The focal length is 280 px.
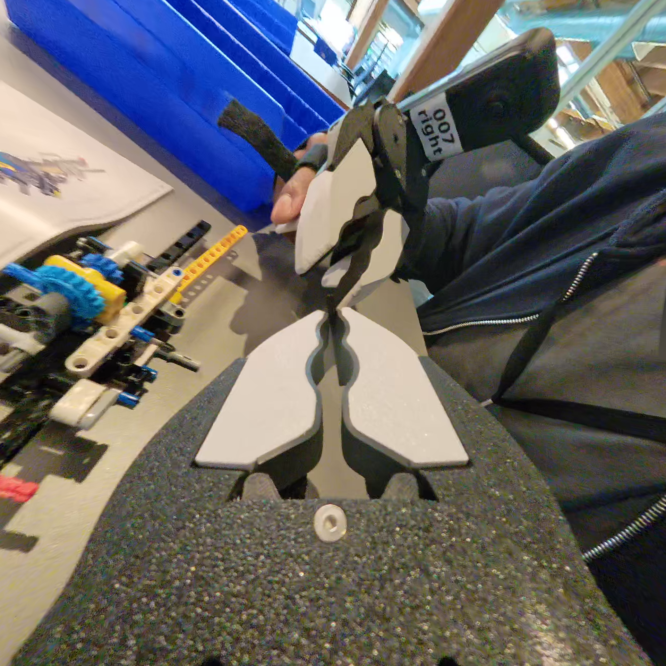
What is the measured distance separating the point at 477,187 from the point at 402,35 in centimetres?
574.6

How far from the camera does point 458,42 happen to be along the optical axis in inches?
49.40

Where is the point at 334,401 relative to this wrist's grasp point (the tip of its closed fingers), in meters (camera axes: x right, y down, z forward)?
(0.002, 0.062, 0.070)

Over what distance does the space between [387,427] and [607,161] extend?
374mm

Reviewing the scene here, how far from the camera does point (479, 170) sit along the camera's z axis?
2.352 ft

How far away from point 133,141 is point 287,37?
585mm

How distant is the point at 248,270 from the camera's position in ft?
0.80

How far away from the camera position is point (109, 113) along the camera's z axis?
0.858ft

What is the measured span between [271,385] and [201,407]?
20mm

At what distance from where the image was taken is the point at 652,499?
0.17 metres

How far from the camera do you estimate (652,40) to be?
2.42m

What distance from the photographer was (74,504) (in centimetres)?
11.0

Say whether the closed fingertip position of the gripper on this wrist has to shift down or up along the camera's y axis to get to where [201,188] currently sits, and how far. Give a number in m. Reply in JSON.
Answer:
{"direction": "up", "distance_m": 0.132}

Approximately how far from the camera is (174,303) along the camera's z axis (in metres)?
0.15

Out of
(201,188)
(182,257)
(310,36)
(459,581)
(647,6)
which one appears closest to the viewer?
(459,581)

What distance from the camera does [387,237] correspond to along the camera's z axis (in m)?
0.18

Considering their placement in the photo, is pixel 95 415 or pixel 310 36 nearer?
pixel 95 415

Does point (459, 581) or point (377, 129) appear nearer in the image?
point (459, 581)

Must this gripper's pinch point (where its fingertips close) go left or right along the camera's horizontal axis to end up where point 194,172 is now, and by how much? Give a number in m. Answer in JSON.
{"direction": "left", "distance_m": 0.139}

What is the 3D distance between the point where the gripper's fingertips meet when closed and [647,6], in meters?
3.49

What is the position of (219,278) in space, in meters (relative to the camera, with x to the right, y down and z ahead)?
(-0.090, -0.043, 0.221)

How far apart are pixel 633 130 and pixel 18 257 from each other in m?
0.48

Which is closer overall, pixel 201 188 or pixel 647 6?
pixel 201 188

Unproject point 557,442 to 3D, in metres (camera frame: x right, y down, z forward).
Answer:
(0.175, 0.085, 0.217)

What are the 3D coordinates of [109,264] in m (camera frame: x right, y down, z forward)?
(-0.091, -0.028, 0.114)

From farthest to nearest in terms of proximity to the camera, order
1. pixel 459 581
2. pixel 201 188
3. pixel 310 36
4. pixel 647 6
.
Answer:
pixel 310 36
pixel 647 6
pixel 201 188
pixel 459 581

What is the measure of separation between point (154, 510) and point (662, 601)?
27.2 cm
